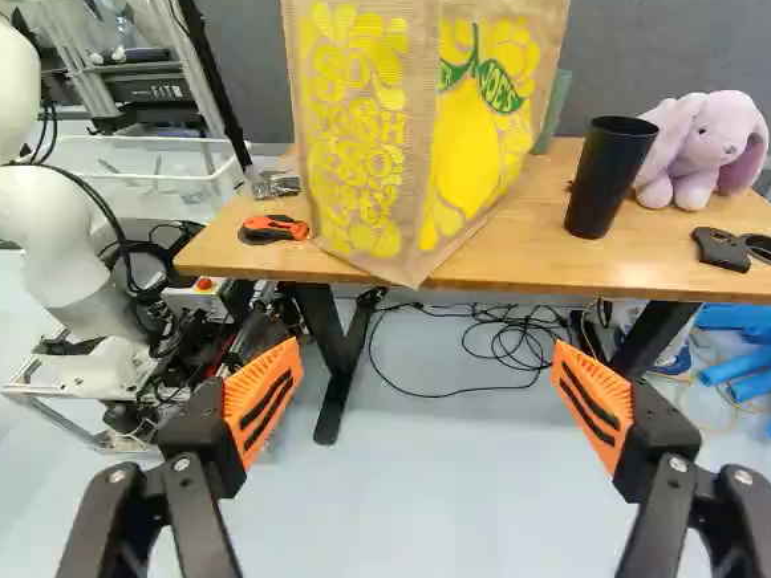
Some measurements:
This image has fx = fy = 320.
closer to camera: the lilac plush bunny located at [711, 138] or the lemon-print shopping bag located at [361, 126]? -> lemon-print shopping bag
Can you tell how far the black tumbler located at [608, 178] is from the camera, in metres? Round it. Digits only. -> 0.45
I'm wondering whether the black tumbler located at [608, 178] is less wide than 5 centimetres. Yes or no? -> no
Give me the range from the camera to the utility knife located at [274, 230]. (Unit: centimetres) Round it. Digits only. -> 47
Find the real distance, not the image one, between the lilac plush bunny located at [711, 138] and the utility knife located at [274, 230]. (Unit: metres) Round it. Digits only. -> 0.70
